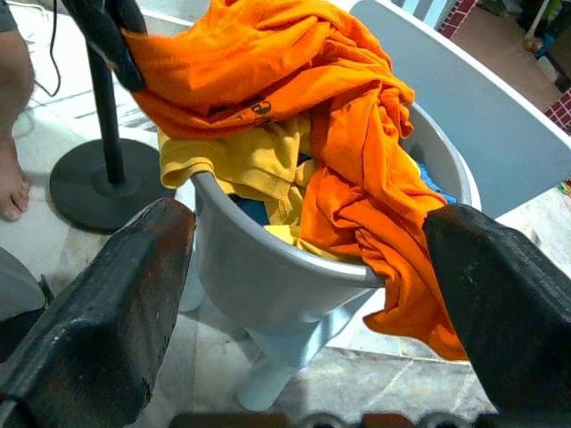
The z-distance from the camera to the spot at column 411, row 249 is 0.29 m.
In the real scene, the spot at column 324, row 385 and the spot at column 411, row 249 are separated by 0.67 m, point to point.
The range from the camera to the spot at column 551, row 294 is 0.06 m.
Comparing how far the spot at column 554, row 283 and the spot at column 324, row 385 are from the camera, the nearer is the spot at column 554, row 283.
